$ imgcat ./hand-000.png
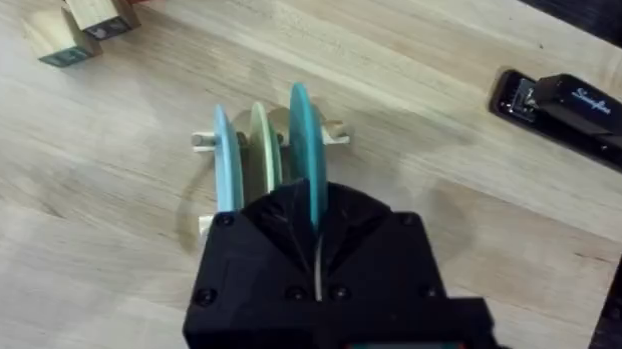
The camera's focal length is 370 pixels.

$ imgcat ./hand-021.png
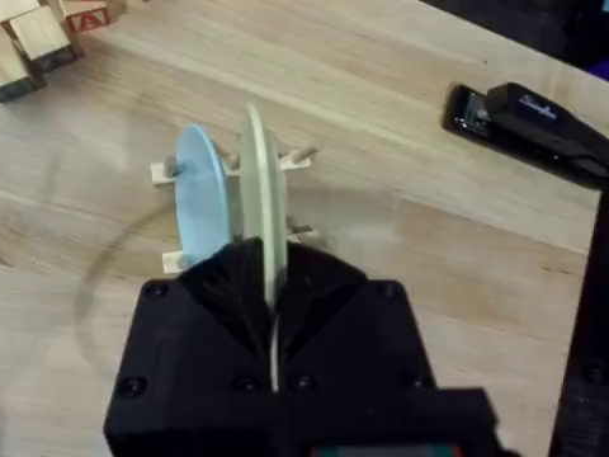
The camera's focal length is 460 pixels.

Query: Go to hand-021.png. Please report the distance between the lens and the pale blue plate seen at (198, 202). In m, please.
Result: 0.31 meters
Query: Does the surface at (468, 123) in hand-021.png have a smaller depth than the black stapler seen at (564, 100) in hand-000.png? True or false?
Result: false
